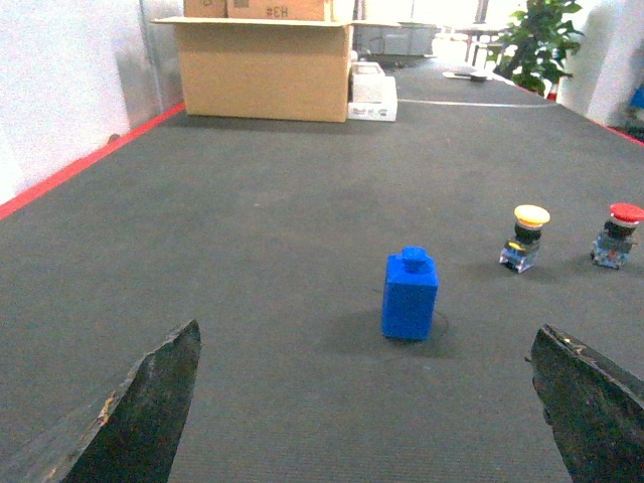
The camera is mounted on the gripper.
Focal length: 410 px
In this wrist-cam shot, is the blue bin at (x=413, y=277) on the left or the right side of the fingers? right
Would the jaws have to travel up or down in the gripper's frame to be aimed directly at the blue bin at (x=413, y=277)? down
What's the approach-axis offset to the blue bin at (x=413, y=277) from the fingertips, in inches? 9.4
